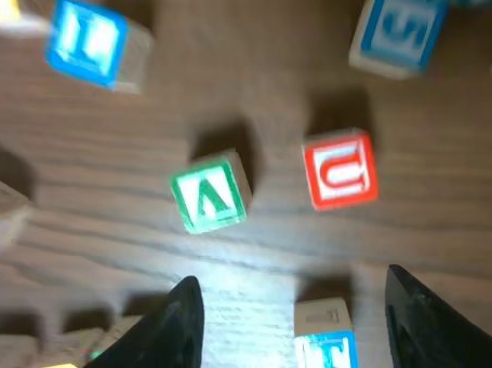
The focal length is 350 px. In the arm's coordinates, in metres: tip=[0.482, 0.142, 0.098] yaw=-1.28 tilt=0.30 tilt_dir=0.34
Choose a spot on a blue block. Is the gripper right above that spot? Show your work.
Blue block: at (326, 344)
Where the gripper would land: (287, 211)
Gap right in the picture ≈ 0.020 m
Gap up in the picture ≈ -0.061 m
Picture right, in the arm's axes = (cos(yaw), sin(yaw)) = (cos(-1.28), sin(-1.28)) = (0.287, -0.958)
Picture up, in the arm's axes = (-sin(yaw), cos(yaw)) = (0.958, 0.287)
Move = gap right × picture right + gap up × picture up = 0.020 × (0.287, -0.958) + (-0.061) × (0.958, 0.287) = (-0.053, -0.037) m
Goal = tip + move = (0.482, 0.142) + (-0.053, -0.037) = (0.429, 0.105) m
Length of the move = √((-0.053)² + (-0.037)²) = 0.065 m
Lined up (within 0.02 m)? 0.065 ≥ 0.02, so no
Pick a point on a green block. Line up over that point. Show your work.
Green block: at (210, 193)
Where the gripper would land: (287, 211)
Gap right in the picture ≈ -0.035 m
Gap up in the picture ≈ 0.016 m
Picture right, in the arm's axes = (cos(yaw), sin(yaw)) = (cos(-1.28), sin(-1.28)) = (0.287, -0.958)
Picture up, in the arm's axes = (-sin(yaw), cos(yaw)) = (0.958, 0.287)
Move = gap right × picture right + gap up × picture up = -0.035 × (0.287, -0.958) + 0.016 × (0.958, 0.287) = (0.005, 0.038) m
Goal = tip + move = (0.482, 0.142) + (0.005, 0.038) = (0.487, 0.180) m
Length of the move = √(0.005² + 0.038²) = 0.038 m
Already lined up (within 0.02 m)? 0.038 ≥ 0.02, so no
